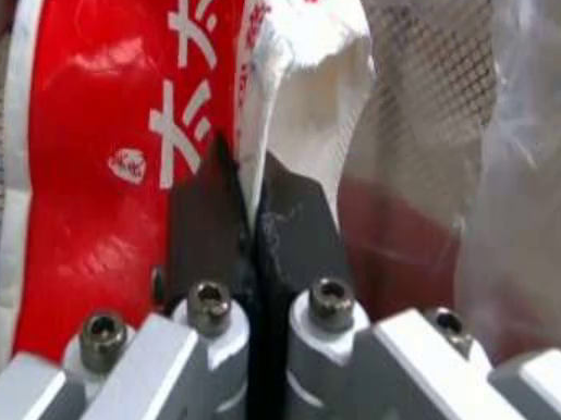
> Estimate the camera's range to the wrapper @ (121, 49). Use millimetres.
137 millimetres or so.
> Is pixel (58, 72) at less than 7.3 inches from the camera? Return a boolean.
true
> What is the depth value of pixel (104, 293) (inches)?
Estimated at 5 inches.
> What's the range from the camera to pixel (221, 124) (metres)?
Maybe 0.14 metres.
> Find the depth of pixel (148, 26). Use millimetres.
139 millimetres or so.
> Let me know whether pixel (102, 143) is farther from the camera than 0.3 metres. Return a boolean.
false
